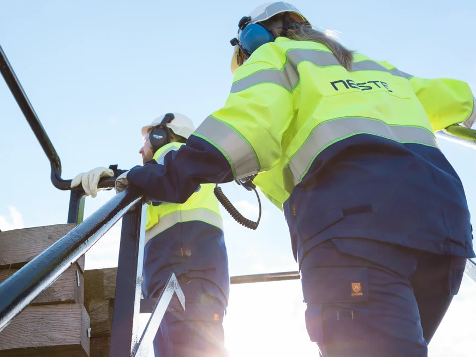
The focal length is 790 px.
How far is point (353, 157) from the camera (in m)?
2.078
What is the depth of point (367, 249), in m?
1.910
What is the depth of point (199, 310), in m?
3.137
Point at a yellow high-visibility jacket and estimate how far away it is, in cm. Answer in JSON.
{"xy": [322, 111], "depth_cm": 219.9}
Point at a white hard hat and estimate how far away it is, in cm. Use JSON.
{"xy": [260, 18], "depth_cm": 277.6}
